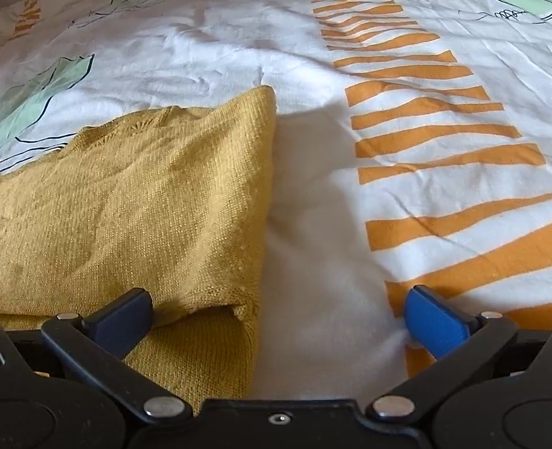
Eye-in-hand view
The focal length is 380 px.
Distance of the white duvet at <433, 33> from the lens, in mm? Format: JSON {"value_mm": 296}
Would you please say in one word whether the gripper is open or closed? Open
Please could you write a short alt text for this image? Gripper beside a folded mustard-yellow garment on patterned bedding
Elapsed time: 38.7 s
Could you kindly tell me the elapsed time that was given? The elapsed time given was 38.7 s.
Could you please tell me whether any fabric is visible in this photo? Yes, there is fabric visible in the photo.
